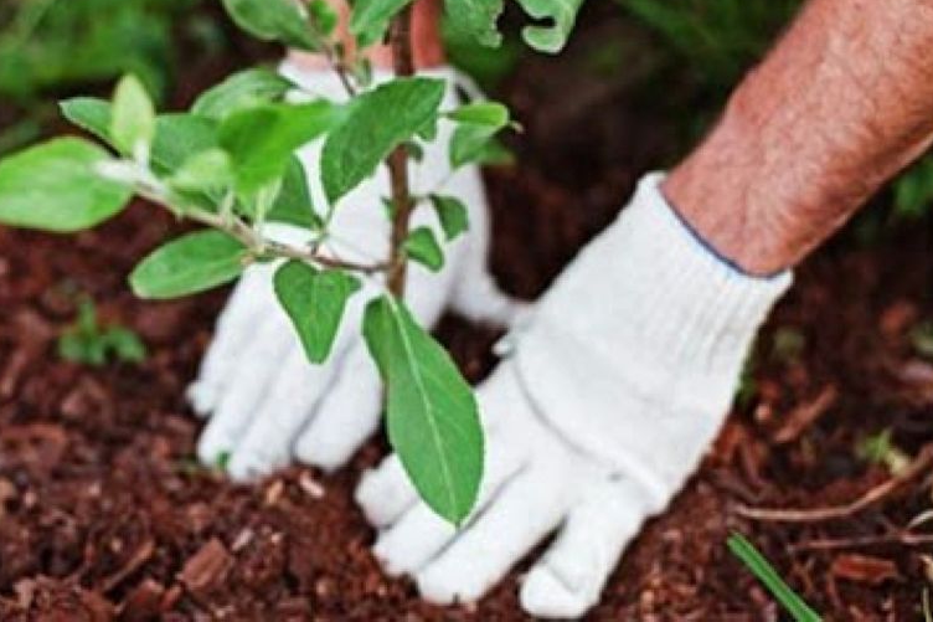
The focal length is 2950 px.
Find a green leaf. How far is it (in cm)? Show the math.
Location: (426, 412)
Opposite edges: (386, 299), (463, 519)
Size in the image = sqrt((463 - 386)**2 + (519 - 299)**2) = 233 px
Real size ~ 9.6 cm
Distance from the camera = focal length * real size / size in the image = 2950 * 9.6 / 233 = 121.5 cm
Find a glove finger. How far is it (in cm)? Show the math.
Location: (437, 530)
Opposite edges: (383, 565), (520, 456)
Size in the image = sqrt((520 - 383)**2 + (565 - 456)**2) = 175 px
Real size ~ 8.1 cm
Distance from the camera = focal length * real size / size in the image = 2950 * 8.1 / 175 = 136.5 cm
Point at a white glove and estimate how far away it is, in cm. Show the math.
Location: (348, 381)
Opposite edges: (227, 469), (457, 92)
Size in the image = sqrt((457 - 227)**2 + (469 - 92)**2) = 442 px
Real size ~ 21.5 cm
Distance from the camera = focal length * real size / size in the image = 2950 * 21.5 / 442 = 143.5 cm
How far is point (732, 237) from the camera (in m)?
1.351
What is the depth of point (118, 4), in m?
1.724
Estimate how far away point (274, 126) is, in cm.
107.0
